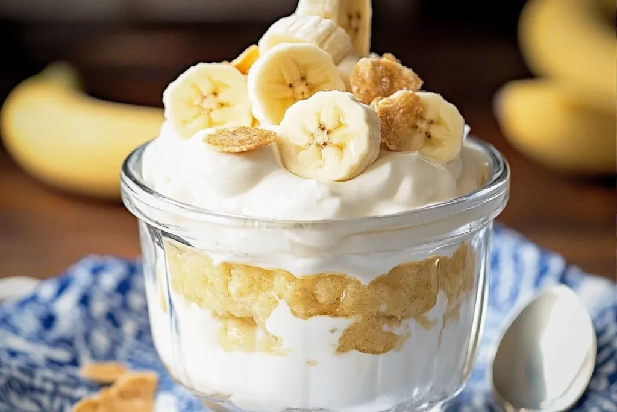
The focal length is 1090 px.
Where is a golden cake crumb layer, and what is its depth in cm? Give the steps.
Pixel: (320, 297)
Edge pixels: (172, 286), (463, 299)
Size in the image = √((463 - 172)² + (299 - 286)²) = 291 px
Actual size ≈ 8.0 cm
Depth = focal length · actual size / size in the image = 1090 · 8.0 / 291 = 30.0 cm
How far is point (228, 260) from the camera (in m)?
0.30
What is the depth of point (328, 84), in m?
0.32
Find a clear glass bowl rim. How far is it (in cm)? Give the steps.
Pixel: (367, 222)
Edge pixels: (126, 204), (506, 198)
Size in the image = √((506 - 126)² + (204 - 198)²) = 380 px
Actual size ≈ 10.4 cm
Depth = focal length · actual size / size in the image = 1090 · 10.4 / 380 = 29.8 cm
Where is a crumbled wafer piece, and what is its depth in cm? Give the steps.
Pixel: (239, 139)
Edge pixels: (203, 140), (276, 137)
Size in the image = √((276 - 203)² + (140 - 137)²) = 73 px
Actual size ≈ 2.0 cm
Depth = focal length · actual size / size in the image = 1090 · 2.0 / 73 = 29.9 cm
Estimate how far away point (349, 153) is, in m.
0.30
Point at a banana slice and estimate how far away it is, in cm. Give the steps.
Pixel: (328, 137)
Edge pixels: (276, 145), (379, 129)
Size in the image = √((379 - 276)² + (145 - 129)²) = 104 px
Actual size ≈ 2.9 cm
Depth = focal length · actual size / size in the image = 1090 · 2.9 / 104 = 30.4 cm
